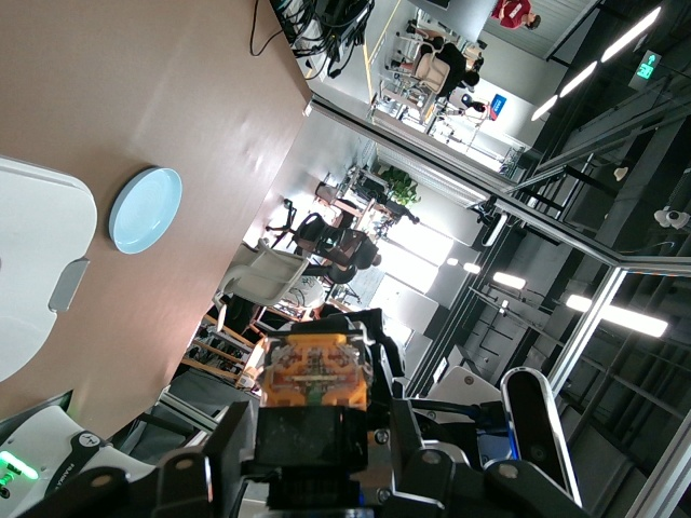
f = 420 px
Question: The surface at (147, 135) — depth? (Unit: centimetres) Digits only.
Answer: 72.8

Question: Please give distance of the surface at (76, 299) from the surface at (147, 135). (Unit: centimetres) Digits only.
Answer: 32.7

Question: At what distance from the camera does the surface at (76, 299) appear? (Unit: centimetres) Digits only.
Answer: 76.1

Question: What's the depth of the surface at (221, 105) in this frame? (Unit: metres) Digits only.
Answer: 0.914

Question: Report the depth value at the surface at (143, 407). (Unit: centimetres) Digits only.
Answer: 137.4

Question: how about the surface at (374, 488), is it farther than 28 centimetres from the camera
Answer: No

